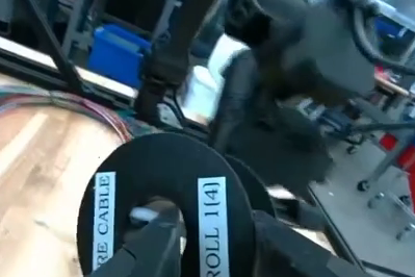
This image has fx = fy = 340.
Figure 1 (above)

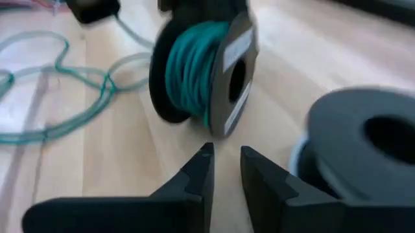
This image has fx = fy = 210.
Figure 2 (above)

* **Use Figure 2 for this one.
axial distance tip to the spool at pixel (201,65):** 1.0 cm
